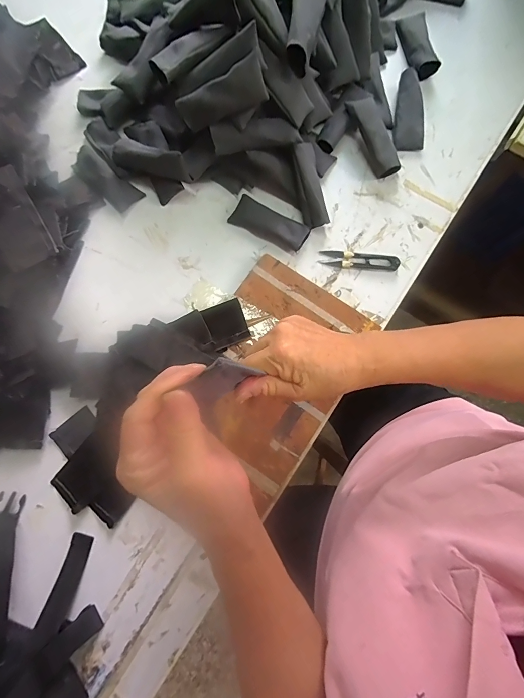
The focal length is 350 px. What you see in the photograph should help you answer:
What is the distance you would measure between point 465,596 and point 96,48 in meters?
0.791

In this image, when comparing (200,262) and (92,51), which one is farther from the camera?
(92,51)

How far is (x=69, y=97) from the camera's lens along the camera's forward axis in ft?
1.703

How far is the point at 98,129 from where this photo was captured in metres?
0.489

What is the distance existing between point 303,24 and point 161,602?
25.43 inches

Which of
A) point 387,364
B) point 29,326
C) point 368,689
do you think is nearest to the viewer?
point 368,689

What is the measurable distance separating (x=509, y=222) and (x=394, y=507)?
760 mm

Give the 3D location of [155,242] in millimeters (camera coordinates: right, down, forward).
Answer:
(-144, -144, 476)

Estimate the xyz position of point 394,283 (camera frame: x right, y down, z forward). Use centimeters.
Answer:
(17.4, -8.6, 46.0)

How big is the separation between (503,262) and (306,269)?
26.77 inches

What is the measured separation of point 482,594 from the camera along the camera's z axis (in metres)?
0.204

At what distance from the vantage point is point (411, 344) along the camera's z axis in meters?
0.291

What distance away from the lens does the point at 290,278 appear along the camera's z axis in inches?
17.79

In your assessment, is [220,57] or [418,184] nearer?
[220,57]

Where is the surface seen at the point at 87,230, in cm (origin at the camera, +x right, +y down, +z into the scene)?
(-23.6, -16.0, 47.8)

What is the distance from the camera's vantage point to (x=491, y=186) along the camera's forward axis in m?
0.738

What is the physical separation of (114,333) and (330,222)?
0.315m

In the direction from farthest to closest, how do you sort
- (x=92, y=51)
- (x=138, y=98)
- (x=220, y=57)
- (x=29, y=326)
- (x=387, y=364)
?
(x=92, y=51) > (x=138, y=98) > (x=29, y=326) > (x=220, y=57) > (x=387, y=364)

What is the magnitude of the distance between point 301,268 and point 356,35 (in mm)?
300

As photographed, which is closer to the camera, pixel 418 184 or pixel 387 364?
pixel 387 364

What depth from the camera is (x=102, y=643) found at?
1.291 feet

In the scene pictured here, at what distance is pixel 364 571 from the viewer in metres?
0.278

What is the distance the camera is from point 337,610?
0.881ft
